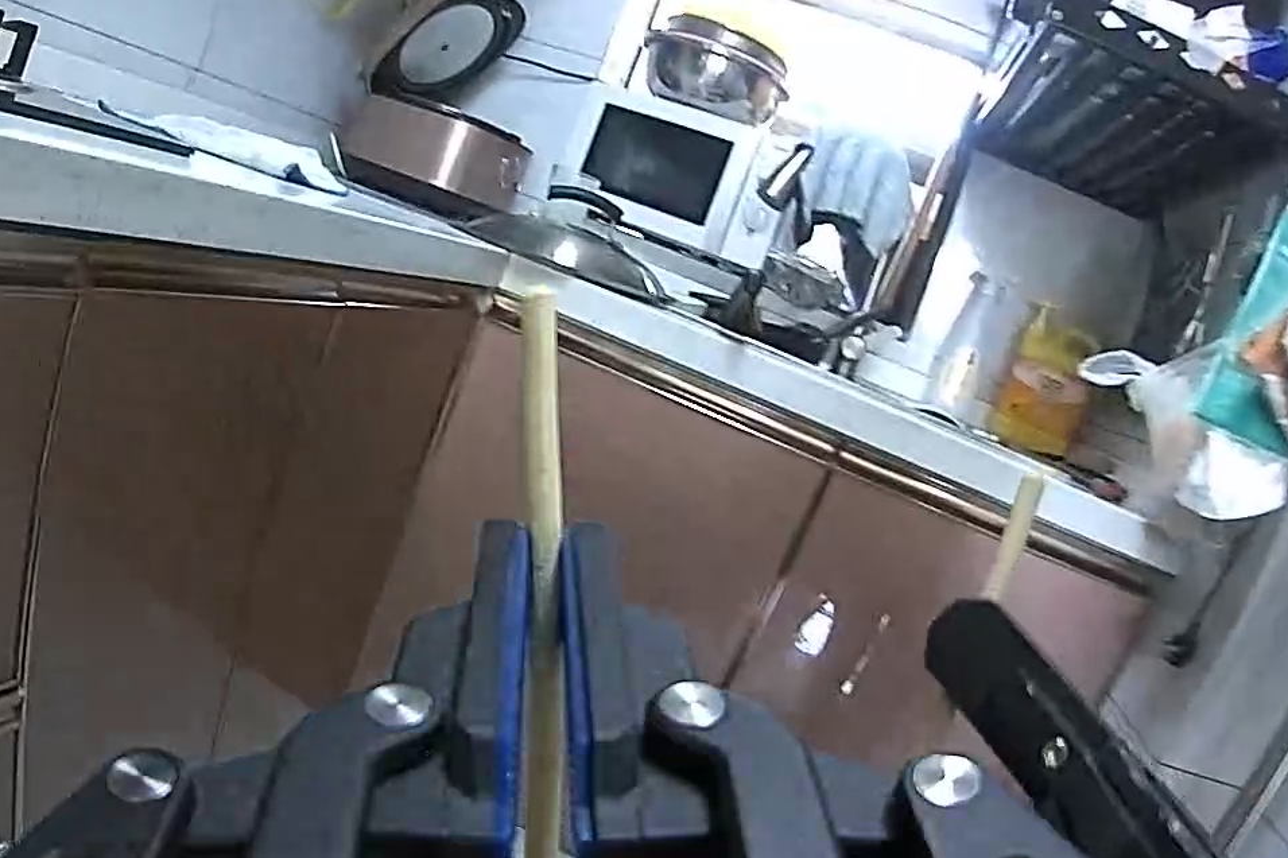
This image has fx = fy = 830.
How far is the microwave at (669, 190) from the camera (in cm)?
154.3
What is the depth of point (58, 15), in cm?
86.5
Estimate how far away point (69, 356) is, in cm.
44.5
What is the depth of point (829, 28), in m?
1.498
